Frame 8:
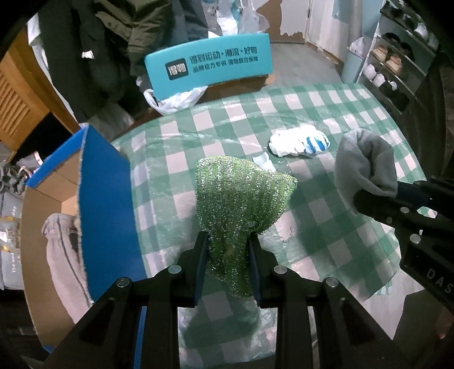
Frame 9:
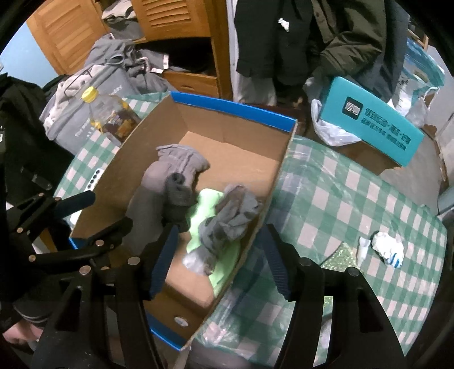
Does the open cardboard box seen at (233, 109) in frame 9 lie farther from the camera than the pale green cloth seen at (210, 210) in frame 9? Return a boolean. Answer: false
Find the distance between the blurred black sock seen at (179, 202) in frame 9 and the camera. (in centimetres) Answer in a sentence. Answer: The blurred black sock seen at (179, 202) in frame 9 lies at roughly 25.8 cm from the camera.
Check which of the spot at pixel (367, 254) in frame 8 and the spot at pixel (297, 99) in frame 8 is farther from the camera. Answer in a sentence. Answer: As for the spot at pixel (367, 254) in frame 8 and the spot at pixel (297, 99) in frame 8, the farther away is the spot at pixel (297, 99) in frame 8.
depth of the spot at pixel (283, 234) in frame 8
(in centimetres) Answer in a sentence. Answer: The camera is separated from the spot at pixel (283, 234) in frame 8 by 21.7 cm.
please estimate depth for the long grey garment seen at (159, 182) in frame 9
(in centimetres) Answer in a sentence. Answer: Measured from the camera, the long grey garment seen at (159, 182) in frame 9 is 26.4 cm away.
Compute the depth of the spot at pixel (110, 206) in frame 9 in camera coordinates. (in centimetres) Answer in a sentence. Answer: The distance between the camera and the spot at pixel (110, 206) in frame 9 comes out to 25.2 cm.
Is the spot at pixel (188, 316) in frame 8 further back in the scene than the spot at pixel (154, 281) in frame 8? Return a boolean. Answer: true
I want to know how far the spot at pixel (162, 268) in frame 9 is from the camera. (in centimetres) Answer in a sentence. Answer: From the look of it, the spot at pixel (162, 268) in frame 9 is 8.3 cm from the camera.
